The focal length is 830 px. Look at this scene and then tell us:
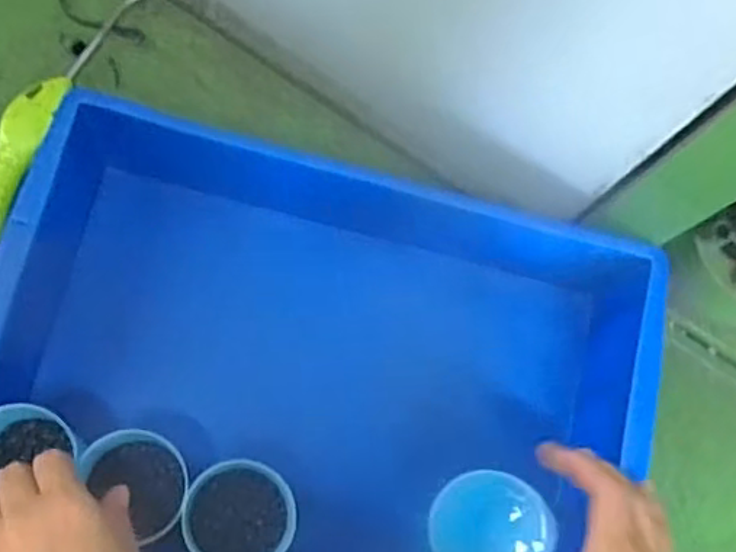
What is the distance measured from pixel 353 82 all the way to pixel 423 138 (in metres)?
0.066

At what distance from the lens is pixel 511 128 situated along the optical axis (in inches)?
21.86

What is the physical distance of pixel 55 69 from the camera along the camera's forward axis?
636 millimetres

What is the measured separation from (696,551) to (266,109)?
466 millimetres

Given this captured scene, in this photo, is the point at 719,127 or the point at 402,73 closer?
the point at 719,127

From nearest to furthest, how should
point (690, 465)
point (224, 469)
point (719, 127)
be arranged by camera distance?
1. point (719, 127)
2. point (224, 469)
3. point (690, 465)

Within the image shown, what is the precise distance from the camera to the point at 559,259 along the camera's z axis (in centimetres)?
57.4

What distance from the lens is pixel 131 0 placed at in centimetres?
64.0

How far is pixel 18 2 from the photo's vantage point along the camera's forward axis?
0.634 meters

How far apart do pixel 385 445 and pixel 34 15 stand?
41.5 cm

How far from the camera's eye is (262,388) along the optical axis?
598 mm

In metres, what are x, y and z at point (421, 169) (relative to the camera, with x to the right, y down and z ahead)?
(0.041, -0.082, 0.646)

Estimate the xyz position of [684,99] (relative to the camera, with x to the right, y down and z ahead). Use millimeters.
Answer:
(160, -89, 428)

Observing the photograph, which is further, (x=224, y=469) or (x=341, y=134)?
(x=341, y=134)

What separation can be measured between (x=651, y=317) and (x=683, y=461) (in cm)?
14.9

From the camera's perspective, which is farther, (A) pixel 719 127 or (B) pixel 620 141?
(B) pixel 620 141

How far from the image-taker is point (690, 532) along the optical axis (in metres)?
0.620

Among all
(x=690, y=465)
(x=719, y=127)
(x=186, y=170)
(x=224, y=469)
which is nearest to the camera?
(x=719, y=127)

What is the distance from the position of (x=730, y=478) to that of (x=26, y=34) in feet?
2.064

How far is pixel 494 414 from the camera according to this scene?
601mm

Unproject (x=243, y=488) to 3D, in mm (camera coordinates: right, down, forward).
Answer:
(-76, 130, 502)

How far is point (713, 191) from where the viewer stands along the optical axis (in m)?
0.474

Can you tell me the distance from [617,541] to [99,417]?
13.42 inches
